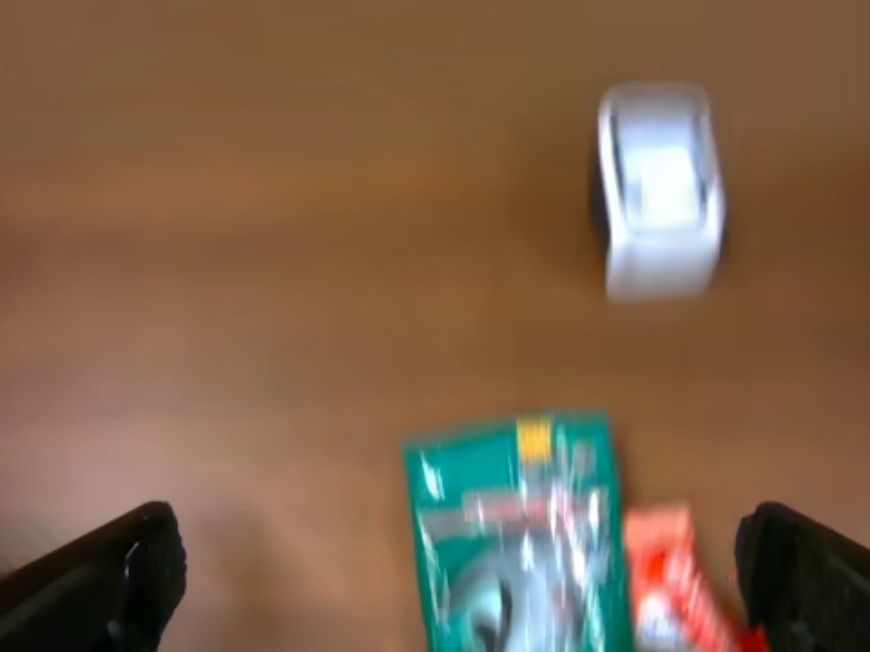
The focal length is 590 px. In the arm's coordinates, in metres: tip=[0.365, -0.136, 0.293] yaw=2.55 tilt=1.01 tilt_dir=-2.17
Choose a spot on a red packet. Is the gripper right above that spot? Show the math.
Red packet: at (667, 580)
Where the gripper would land: (458, 647)
Gap right in the image ≈ 0.127 m
Gap up in the image ≈ 0.036 m
Image right, in the arm's axes = (cos(yaw), sin(yaw)) = (cos(2.55), sin(2.55)) = (-0.830, 0.558)
Image up, in the arm's axes = (-sin(yaw), cos(yaw)) = (-0.558, -0.830)
Move = gap right × image right + gap up × image up = 0.127 × (-0.830, 0.558) + 0.036 × (-0.558, -0.830) = (-0.125, 0.041) m
Goal = tip + move = (0.365, -0.136) + (-0.125, 0.041) = (0.240, -0.095) m
Distance to move = √((-0.125)² + 0.041²) = 0.132 m
Lined up (within 0.02 m)? 0.132 ≥ 0.02, so no
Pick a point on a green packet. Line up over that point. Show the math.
Green packet: at (512, 526)
Where the gripper would land: (458, 647)
Gap right in the image ≈ 0.033 m
Gap up in the image ≈ 0.069 m
Image right, in the arm's axes = (cos(yaw), sin(yaw)) = (cos(2.55), sin(2.55)) = (-0.830, 0.558)
Image up, in the arm's axes = (-sin(yaw), cos(yaw)) = (-0.558, -0.830)
Move = gap right × image right + gap up × image up = 0.033 × (-0.830, 0.558) + 0.069 × (-0.558, -0.830) = (-0.066, -0.039) m
Goal = tip + move = (0.365, -0.136) + (-0.066, -0.039) = (0.299, -0.175) m
Distance to move = √((-0.066)² + (-0.039)²) = 0.077 m
Lined up already (within 0.02 m)? 0.077 ≥ 0.02, so no
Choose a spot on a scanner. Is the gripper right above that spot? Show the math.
Scanner: at (658, 191)
Where the gripper would land: (458, 647)
Gap right in the image ≈ 0.151 m
Gap up in the image ≈ 0.312 m
Image right, in the arm's axes = (cos(yaw), sin(yaw)) = (cos(2.55), sin(2.55)) = (-0.830, 0.558)
Image up, in the arm's axes = (-sin(yaw), cos(yaw)) = (-0.558, -0.830)
Move = gap right × image right + gap up × image up = 0.151 × (-0.830, 0.558) + 0.312 × (-0.558, -0.830) = (-0.299, -0.175) m
Goal = tip + move = (0.365, -0.136) + (-0.299, -0.175) = (0.066, -0.311) m
Distance to move = √((-0.299)² + (-0.175)²) = 0.346 m
Lined up (within 0.02 m)? 0.346 ≥ 0.02, so no
